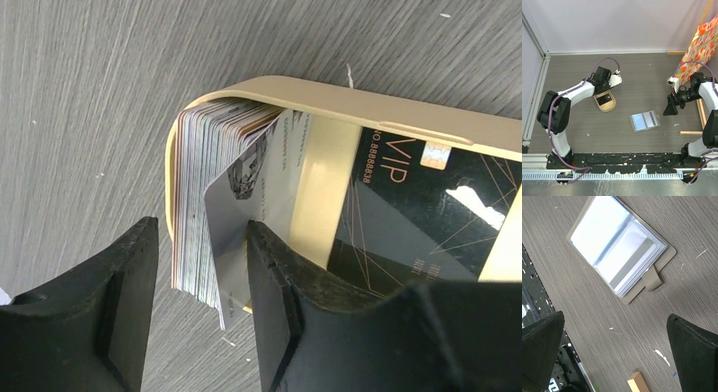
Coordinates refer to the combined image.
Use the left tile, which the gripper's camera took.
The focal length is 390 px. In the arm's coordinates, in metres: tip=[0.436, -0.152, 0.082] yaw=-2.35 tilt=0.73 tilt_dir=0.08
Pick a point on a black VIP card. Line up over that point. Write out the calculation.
Black VIP card: at (419, 203)
Where the gripper would land: (202, 224)
Offset right in the picture ≈ 0.067 m
Offset up in the picture ≈ 0.003 m
Picture right, in the arm's axes = (cos(yaw), sin(yaw)) = (cos(-2.35), sin(-2.35)) = (-0.703, -0.711)
Picture up, in the arm's axes = (-sin(yaw), cos(yaw)) = (0.711, -0.703)
Move = offset right × picture right + offset up × picture up = 0.067 × (-0.703, -0.711) + 0.003 × (0.711, -0.703) = (-0.045, -0.050) m
New position = tip + move = (0.436, -0.152) + (-0.045, -0.050) = (0.391, -0.202) m
Length of the move = √((-0.045)² + (-0.050)²) = 0.067 m
Lined up already (within 0.02 m)? 0.067 ≥ 0.02, so no
